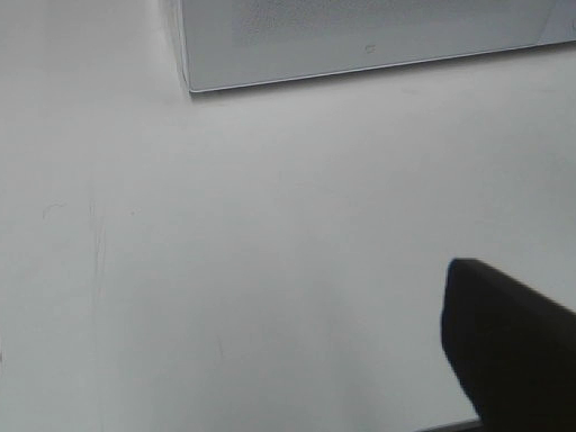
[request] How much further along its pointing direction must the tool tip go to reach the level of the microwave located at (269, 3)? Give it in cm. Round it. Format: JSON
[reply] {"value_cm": 38}
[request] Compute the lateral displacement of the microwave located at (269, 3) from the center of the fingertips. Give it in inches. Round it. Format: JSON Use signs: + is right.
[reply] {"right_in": 2}
